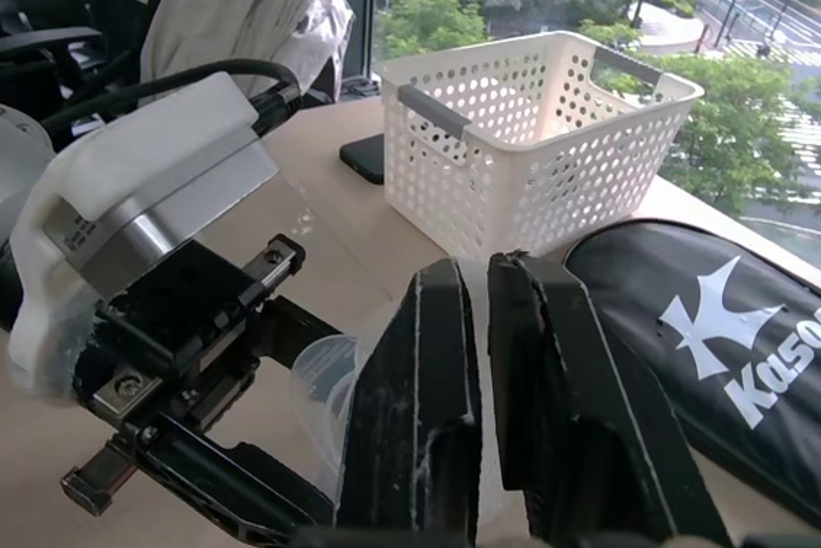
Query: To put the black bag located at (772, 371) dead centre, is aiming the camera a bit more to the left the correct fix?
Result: No.
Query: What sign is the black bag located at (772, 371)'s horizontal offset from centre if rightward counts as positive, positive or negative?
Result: Positive.
